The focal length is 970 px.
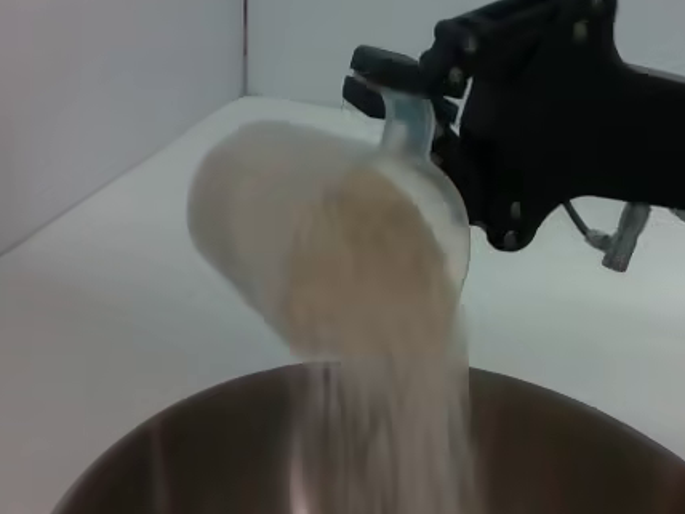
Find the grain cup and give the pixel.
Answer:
[308, 229]

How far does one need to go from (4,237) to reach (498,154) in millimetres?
377

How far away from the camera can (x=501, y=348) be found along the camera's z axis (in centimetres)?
54.7

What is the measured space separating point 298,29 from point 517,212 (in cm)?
55.2

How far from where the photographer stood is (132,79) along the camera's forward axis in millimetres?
705

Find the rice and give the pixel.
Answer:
[380, 402]

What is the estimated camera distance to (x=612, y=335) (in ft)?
1.853

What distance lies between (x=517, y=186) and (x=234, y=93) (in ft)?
1.893

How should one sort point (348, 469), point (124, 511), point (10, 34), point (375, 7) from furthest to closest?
1. point (375, 7)
2. point (10, 34)
3. point (348, 469)
4. point (124, 511)

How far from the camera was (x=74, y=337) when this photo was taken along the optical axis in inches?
21.08

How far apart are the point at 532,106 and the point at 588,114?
0.019 meters

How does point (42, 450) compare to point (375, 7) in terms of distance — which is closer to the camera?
point (42, 450)

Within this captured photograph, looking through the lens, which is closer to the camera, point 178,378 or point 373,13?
point 178,378

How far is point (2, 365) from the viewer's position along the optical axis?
510mm

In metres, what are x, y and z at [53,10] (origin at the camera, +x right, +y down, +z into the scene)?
(-0.178, -0.152, 0.599)

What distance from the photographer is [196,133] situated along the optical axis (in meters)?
0.810

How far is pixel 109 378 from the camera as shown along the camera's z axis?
505 mm

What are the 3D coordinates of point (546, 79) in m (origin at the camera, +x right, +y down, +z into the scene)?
(0.068, -0.059, 0.323)

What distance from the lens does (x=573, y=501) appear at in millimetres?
353
